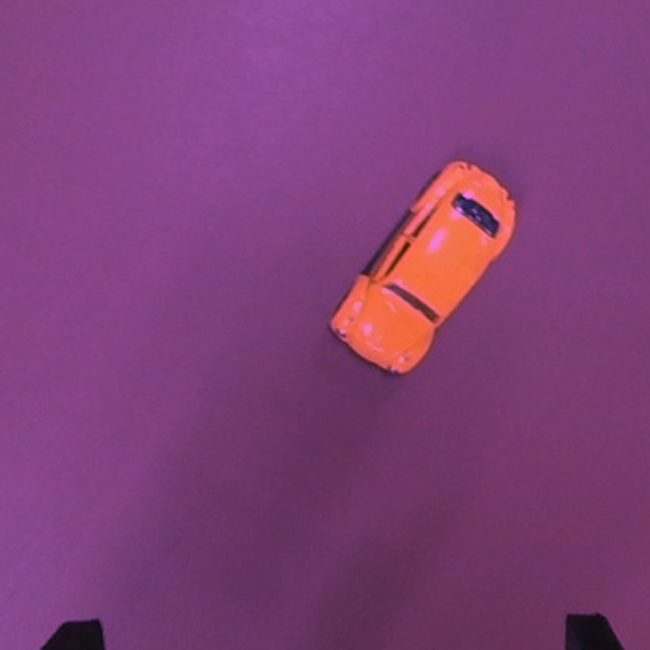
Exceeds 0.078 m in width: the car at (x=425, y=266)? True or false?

False

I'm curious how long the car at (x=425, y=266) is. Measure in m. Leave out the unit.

0.108

